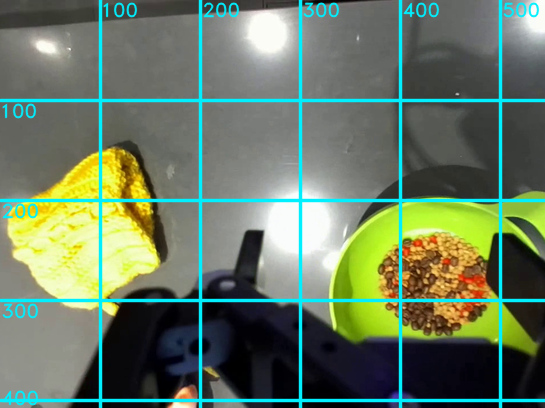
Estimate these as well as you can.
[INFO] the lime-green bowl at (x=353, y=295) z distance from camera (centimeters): 42.4
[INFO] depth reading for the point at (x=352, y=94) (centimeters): 43.2
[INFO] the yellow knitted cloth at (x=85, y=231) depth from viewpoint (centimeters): 48.0
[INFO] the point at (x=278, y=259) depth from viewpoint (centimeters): 47.7
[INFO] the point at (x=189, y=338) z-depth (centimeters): 11.1
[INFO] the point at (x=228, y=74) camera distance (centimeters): 46.0
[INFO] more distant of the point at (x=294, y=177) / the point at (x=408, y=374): point at (x=294, y=177)
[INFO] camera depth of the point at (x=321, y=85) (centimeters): 43.9
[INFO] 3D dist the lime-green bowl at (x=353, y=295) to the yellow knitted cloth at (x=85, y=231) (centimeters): 30.3
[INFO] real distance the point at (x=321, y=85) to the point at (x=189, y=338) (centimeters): 37.3
